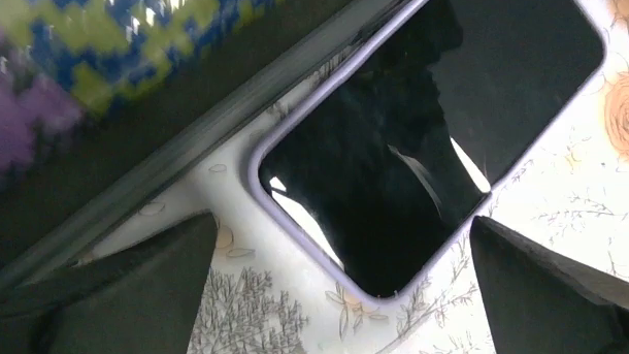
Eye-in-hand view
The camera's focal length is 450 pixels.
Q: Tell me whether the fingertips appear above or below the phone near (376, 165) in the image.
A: Below.
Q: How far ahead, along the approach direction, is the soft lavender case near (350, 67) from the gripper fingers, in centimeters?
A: 4.9 centimeters.
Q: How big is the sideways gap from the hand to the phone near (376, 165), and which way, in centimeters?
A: Right 1.4 centimeters.
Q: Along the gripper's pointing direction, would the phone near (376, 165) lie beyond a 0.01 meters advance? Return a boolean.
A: True
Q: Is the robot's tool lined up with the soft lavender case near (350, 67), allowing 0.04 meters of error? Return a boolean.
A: True
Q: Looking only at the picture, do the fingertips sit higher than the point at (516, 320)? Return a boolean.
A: True.
